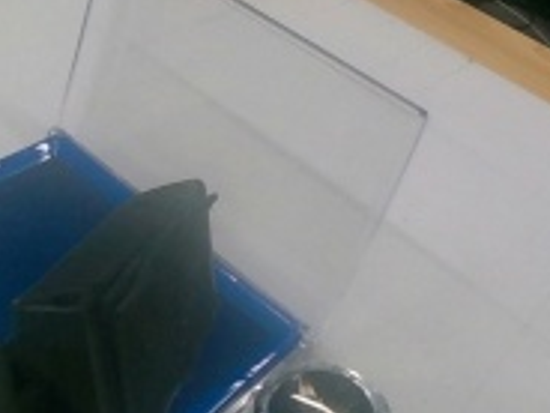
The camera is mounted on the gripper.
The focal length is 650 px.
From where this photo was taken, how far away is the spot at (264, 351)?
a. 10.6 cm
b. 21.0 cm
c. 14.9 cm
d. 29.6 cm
b
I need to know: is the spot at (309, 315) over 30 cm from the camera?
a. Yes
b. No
b
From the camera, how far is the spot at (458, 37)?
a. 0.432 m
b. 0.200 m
a
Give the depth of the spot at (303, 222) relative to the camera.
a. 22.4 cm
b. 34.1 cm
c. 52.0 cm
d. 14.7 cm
a
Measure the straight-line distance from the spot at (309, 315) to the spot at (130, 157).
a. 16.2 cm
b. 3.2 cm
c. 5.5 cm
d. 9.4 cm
d
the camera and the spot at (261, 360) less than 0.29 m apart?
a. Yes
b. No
a
